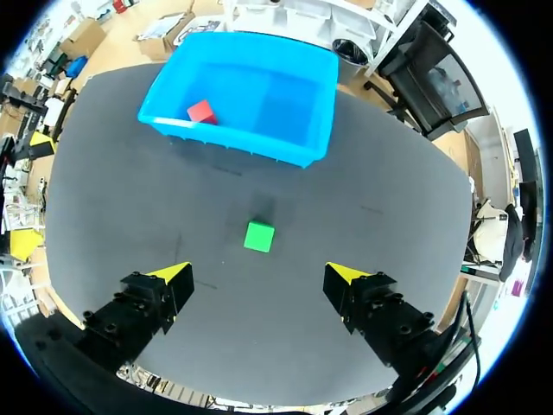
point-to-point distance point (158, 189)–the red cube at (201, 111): 126 mm
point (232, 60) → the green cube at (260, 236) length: 277 mm
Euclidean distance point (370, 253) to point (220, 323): 250 mm
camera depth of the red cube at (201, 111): 206 mm
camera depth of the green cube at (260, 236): 205 mm
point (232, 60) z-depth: 229 mm
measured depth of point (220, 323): 226 mm
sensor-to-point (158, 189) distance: 231 mm
